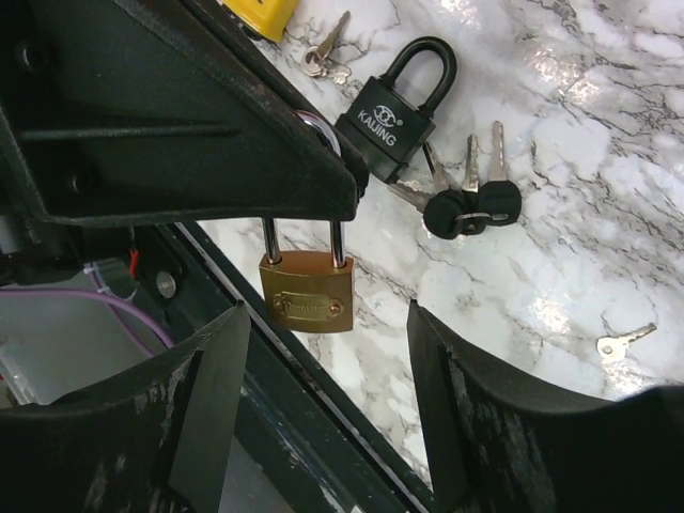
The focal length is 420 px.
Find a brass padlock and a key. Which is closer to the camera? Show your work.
Brass padlock: at (307, 285), depth ≈ 13.0 cm
Key: at (499, 198), depth ≈ 25.6 cm
Comparison: 13.0 < 25.6
Closer: brass padlock
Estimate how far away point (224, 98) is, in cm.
9.6
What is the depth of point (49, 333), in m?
0.639
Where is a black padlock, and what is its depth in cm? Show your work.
Location: (381, 123)
Endpoints: (371, 78), (434, 127)
Span in pixels = √((434 - 371)² + (127 - 78)²) = 80 px
Physical span ≈ 5.2 cm
Distance from the camera = focal length × physical span / span in pixels = 420 × 5.2 / 80 = 27.3 cm
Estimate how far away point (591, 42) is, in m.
0.225
